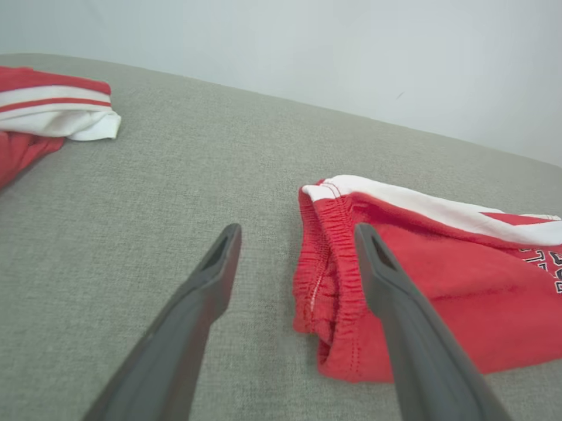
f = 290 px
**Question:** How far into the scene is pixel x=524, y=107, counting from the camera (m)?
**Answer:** 0.598m

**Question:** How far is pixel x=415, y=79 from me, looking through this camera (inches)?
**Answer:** 21.6in

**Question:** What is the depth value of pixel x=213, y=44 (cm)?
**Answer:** 48.7cm

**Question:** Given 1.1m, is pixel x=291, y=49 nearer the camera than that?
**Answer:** Yes

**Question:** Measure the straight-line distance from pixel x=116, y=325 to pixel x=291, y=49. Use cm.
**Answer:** 50.5cm

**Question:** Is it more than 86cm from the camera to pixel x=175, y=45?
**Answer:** No

